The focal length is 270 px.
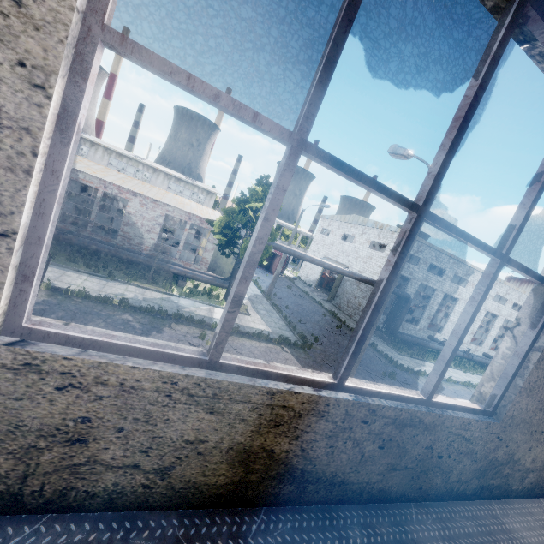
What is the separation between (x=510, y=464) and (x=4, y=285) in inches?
173

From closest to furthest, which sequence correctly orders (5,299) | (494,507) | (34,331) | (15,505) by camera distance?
(5,299)
(34,331)
(15,505)
(494,507)

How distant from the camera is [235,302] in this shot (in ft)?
4.91

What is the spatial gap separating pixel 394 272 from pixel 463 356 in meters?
37.6

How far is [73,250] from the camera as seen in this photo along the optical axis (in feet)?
55.2

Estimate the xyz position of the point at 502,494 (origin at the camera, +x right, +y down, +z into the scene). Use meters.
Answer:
(2.50, 2.41, 2.98)

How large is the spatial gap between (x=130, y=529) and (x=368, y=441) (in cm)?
160

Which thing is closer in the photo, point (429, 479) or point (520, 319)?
point (429, 479)

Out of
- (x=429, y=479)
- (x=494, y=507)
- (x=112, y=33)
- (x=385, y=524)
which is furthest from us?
(x=494, y=507)

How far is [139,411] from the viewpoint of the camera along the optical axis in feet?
4.67

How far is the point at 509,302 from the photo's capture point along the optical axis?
3851cm

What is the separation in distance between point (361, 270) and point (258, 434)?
33.9 meters

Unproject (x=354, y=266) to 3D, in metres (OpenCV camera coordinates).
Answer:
(10.60, -0.79, 35.26)

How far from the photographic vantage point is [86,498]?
4.80ft

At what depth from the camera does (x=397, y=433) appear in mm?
2128

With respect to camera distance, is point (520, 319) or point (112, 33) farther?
point (520, 319)

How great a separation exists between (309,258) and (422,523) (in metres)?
20.0

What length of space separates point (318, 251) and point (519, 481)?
42041mm

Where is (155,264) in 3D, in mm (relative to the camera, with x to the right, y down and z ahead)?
(-7385, -498, 17399)

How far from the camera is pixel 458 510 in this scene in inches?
103

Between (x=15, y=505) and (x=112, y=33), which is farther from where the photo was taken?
(x=15, y=505)

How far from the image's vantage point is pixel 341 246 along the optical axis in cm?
3909

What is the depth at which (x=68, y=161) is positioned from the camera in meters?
1.12
